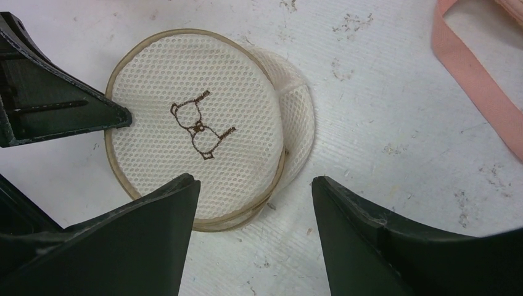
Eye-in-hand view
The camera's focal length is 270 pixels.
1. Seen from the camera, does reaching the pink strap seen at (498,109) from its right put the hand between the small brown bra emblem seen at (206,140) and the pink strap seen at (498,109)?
no
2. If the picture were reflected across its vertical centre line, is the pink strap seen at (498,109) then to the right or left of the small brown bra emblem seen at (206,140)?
left
